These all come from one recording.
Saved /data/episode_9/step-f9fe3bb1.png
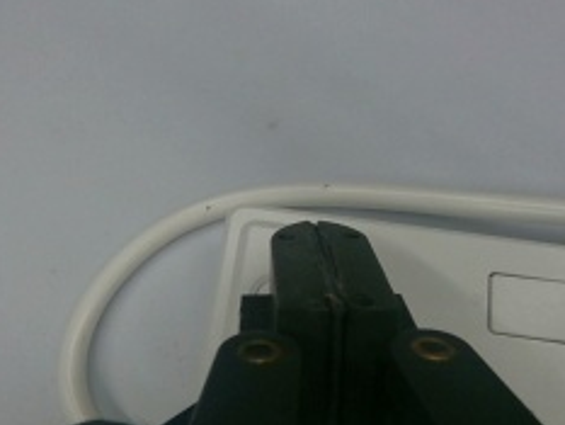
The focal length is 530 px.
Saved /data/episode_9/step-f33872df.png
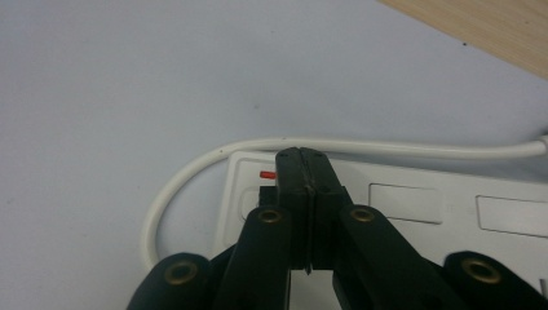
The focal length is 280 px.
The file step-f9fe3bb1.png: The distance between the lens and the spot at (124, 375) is 5 inches.
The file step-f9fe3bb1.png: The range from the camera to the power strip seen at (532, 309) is 5 inches.
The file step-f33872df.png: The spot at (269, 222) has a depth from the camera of 3 inches.
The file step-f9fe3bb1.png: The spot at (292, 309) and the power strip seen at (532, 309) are 3 inches apart.
